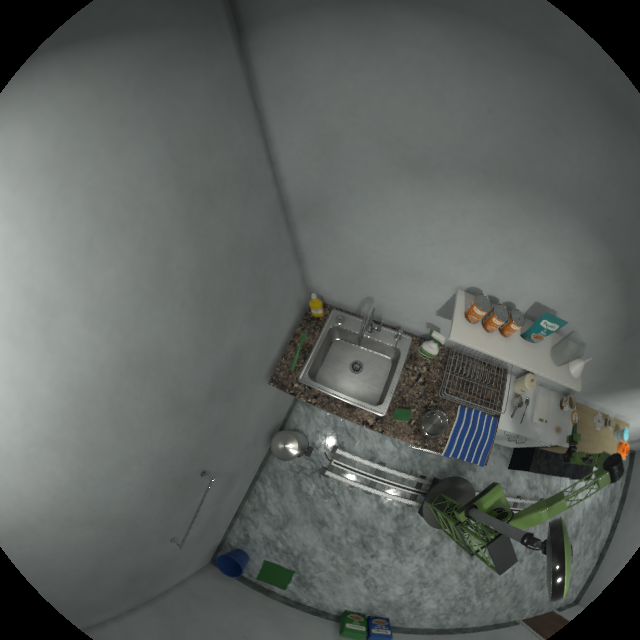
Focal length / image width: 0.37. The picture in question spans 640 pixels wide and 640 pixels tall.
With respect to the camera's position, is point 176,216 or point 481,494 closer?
point 176,216

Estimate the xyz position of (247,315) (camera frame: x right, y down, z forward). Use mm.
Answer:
(-310, -19, 979)

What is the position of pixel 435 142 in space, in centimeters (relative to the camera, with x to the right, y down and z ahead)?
(30.8, -47.3, 45.2)

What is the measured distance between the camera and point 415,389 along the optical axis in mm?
1214

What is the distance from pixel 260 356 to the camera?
3.967ft

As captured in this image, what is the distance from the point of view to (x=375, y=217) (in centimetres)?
79.2

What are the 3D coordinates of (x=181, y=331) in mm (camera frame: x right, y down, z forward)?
(-434, 36, 653)

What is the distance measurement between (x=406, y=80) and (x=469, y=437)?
156.0 cm

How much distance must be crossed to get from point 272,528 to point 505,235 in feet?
8.705

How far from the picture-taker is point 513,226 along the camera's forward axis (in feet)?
1.711

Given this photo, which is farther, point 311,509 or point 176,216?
point 311,509

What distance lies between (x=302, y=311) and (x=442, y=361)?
3.086 feet

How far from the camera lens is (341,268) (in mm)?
1160

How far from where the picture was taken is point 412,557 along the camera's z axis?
1268 millimetres

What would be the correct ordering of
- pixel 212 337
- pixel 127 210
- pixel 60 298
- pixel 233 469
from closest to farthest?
pixel 60 298 < pixel 127 210 < pixel 212 337 < pixel 233 469

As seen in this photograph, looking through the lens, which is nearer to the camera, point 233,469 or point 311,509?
point 233,469

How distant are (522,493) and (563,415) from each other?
1.203 metres

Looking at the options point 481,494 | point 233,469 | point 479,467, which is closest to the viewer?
point 481,494

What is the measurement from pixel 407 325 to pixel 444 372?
1.190ft

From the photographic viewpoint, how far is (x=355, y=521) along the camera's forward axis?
1.550m

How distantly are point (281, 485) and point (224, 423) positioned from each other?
4.057 ft

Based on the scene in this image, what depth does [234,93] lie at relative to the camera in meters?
0.431

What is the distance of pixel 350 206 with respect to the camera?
797 millimetres
